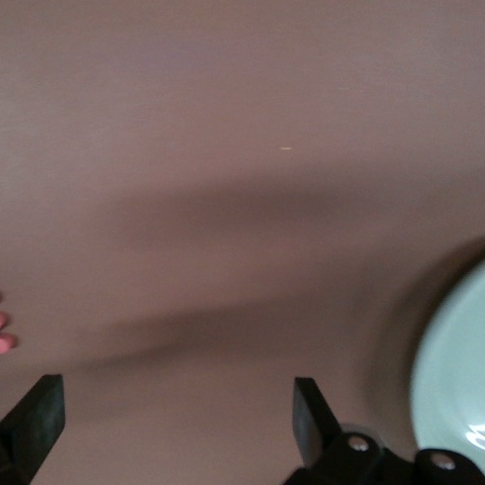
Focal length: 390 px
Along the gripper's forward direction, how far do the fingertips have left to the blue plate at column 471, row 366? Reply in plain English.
Projected onto the approach axis, the distance from the fingertips to the blue plate at column 471, row 366 comes to 7.5 centimeters.

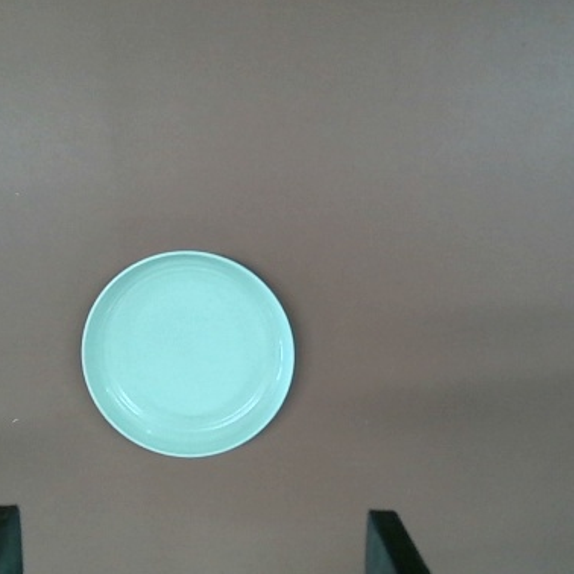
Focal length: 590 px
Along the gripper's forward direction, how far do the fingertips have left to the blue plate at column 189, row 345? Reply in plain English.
Projected onto the approach axis, the distance from the fingertips to the blue plate at column 189, row 345 comes to 40.1 centimeters.

